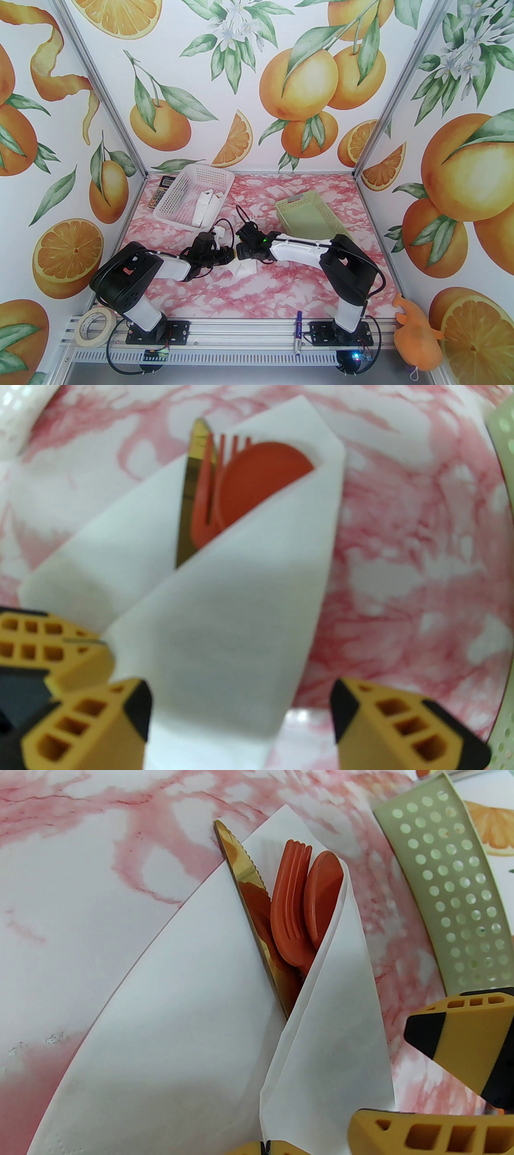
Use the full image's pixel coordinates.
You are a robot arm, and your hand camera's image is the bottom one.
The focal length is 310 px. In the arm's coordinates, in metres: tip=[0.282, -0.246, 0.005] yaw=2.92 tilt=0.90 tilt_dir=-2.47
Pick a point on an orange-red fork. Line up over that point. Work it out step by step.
Orange-red fork: pixel (288, 899)
Where the gripper would land: (240, 1141)
Error right in the picture ≈ 0.013 m
Error up in the picture ≈ 0.085 m
Picture right, in the arm's axes = (cos(yaw), sin(yaw)) = (cos(2.92), sin(2.92)) = (-0.976, 0.220)
Picture up, in the arm's axes = (-sin(yaw), cos(yaw)) = (-0.220, -0.976)
Move = error right × picture right + error up × picture up = 0.013 × (-0.976, 0.220) + 0.085 × (-0.220, -0.976) = (-0.031, -0.080) m
New position = tip + move = (0.282, -0.246) + (-0.031, -0.080) = (0.251, -0.326) m
Length of the move = √((-0.031)² + (-0.080)²) = 0.086 m
Already lined up (within 0.02 m)? 0.086 ≥ 0.02, so no
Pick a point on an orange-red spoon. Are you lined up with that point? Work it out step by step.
Orange-red spoon: pixel (325, 889)
Where the gripper would land: (240, 1141)
Error right in the picture ≈ 0.026 m
Error up in the picture ≈ 0.091 m
Picture right, in the arm's axes = (cos(yaw), sin(yaw)) = (cos(2.92), sin(2.92)) = (-0.976, 0.220)
Picture up, in the arm's axes = (-sin(yaw), cos(yaw)) = (-0.220, -0.976)
Move = error right × picture right + error up × picture up = 0.026 × (-0.976, 0.220) + 0.091 × (-0.220, -0.976) = (-0.045, -0.083) m
New position = tip + move = (0.282, -0.246) + (-0.045, -0.083) = (0.237, -0.329) m
Length of the move = √((-0.045)² + (-0.083)²) = 0.094 m
Lined up (within 0.02 m)? 0.094 ≥ 0.02, so no
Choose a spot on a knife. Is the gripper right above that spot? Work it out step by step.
Knife: pixel (245, 884)
Where the gripper would land: (240, 1141)
Error right in the picture ≈ -0.002 m
Error up in the picture ≈ 0.090 m
Picture right, in the arm's axes = (cos(yaw), sin(yaw)) = (cos(2.92), sin(2.92)) = (-0.976, 0.220)
Picture up, in the arm's axes = (-sin(yaw), cos(yaw)) = (-0.220, -0.976)
Move = error right × picture right + error up × picture up = -0.002 × (-0.976, 0.220) + 0.090 × (-0.220, -0.976) = (-0.018, -0.088) m
New position = tip + move = (0.282, -0.246) + (-0.018, -0.088) = (0.264, -0.334) m
Length of the move = √((-0.018)² + (-0.088)²) = 0.090 m
Lined up (within 0.02 m)? 0.090 ≥ 0.02, so no
